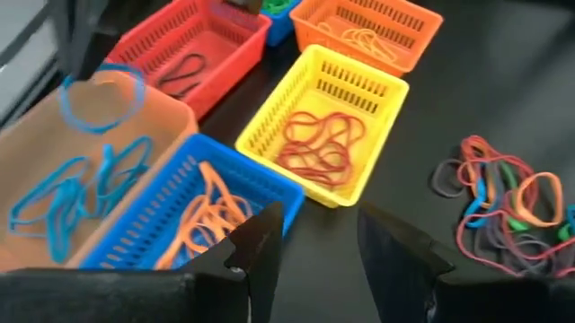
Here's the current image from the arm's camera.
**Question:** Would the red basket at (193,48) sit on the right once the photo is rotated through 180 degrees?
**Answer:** Yes.

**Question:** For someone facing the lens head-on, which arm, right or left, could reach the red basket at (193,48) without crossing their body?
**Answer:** Right.

